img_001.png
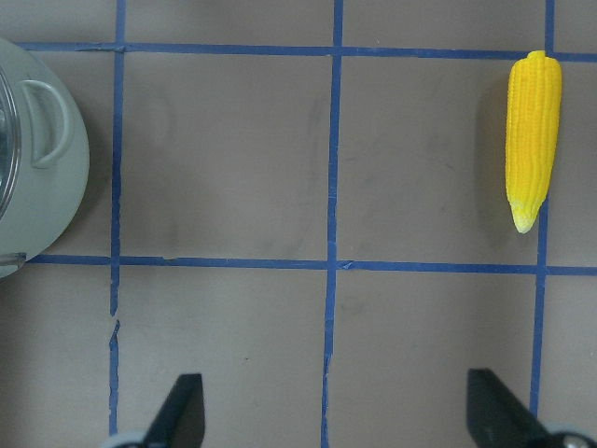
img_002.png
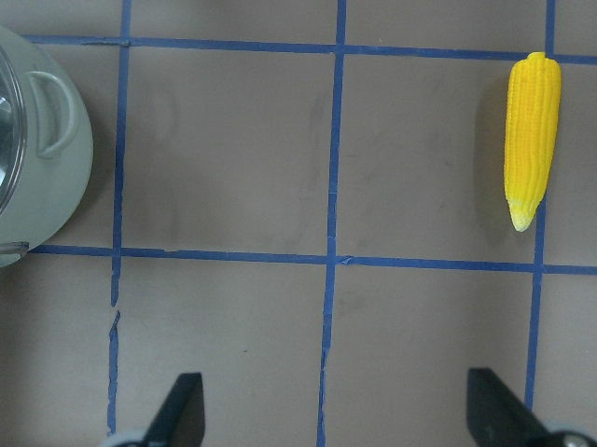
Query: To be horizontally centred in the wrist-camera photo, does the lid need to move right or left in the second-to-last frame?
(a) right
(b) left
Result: (a) right
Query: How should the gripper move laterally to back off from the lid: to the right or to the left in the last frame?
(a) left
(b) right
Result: (b) right
